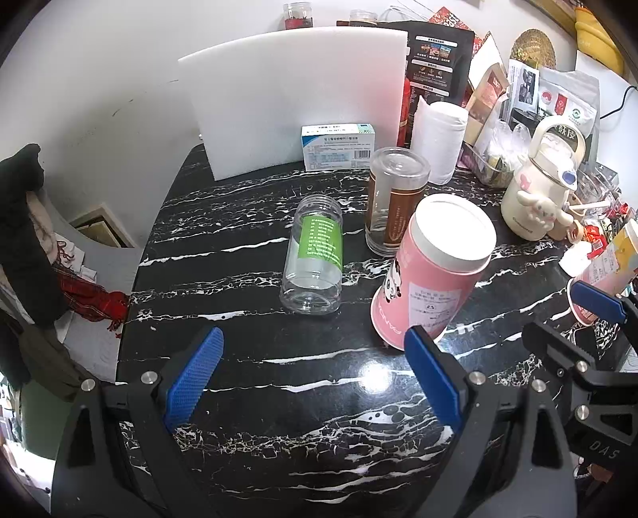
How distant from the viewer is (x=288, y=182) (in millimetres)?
402

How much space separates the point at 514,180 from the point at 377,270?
26.2 cm

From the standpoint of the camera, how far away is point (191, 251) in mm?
326

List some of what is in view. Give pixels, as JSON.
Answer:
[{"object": "clear jar", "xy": [315, 255]}]

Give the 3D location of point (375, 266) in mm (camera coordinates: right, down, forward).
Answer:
(73, 14, 287)

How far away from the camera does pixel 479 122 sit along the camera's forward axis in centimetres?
33.6

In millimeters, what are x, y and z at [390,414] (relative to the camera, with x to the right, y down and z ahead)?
(71, 148, 185)

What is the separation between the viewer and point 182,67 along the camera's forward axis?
25.2 cm

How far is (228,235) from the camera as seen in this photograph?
33.8 cm

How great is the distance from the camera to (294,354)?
231mm

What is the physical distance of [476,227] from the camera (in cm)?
13.6

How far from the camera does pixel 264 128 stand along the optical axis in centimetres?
37.4

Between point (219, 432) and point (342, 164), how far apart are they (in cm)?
42.5

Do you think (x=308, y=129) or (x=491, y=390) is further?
(x=308, y=129)

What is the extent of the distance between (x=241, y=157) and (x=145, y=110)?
0.380 metres

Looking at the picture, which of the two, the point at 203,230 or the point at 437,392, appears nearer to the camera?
the point at 437,392

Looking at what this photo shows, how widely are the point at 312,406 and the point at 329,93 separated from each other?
42.3 cm

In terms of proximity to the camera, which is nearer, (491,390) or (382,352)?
(491,390)
